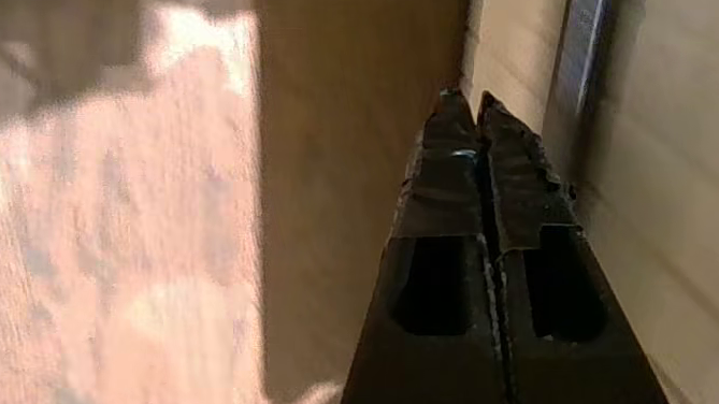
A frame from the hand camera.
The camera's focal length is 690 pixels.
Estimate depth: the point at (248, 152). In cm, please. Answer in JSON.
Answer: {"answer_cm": 43.1}
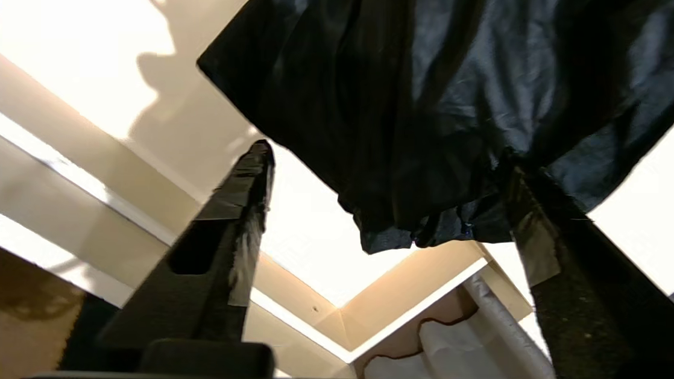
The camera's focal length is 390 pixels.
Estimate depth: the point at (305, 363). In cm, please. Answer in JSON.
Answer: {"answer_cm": 38.0}
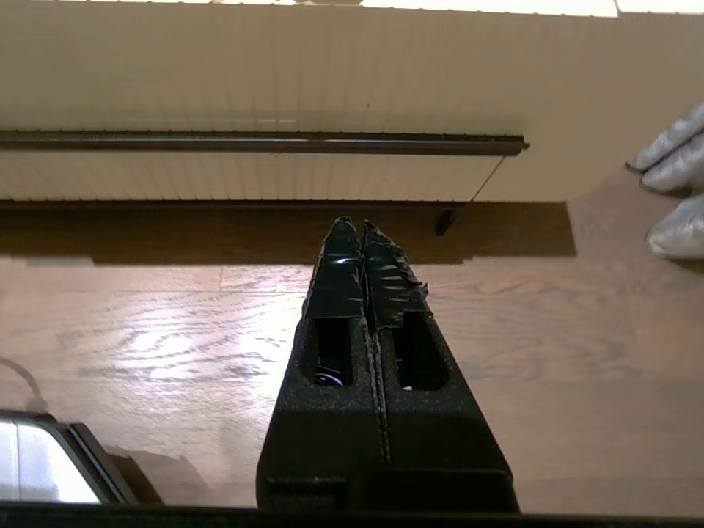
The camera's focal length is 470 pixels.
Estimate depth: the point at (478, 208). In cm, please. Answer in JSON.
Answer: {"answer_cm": 77.6}
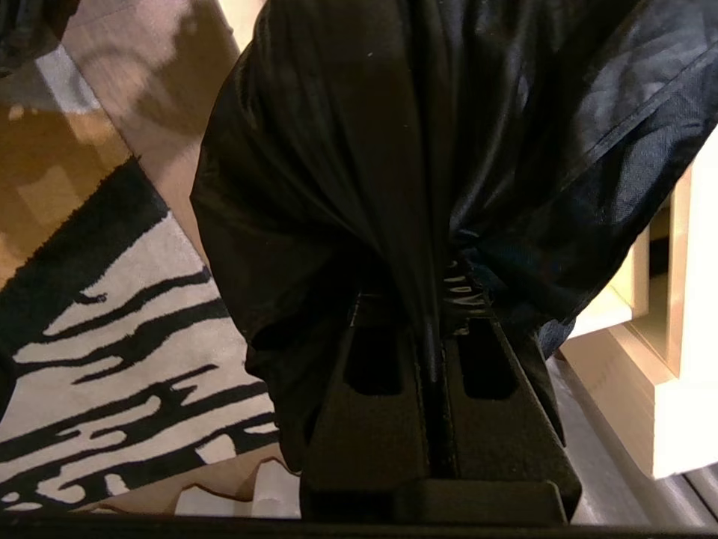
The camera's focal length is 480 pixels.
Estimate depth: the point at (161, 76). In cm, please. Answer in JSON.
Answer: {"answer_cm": 59.7}
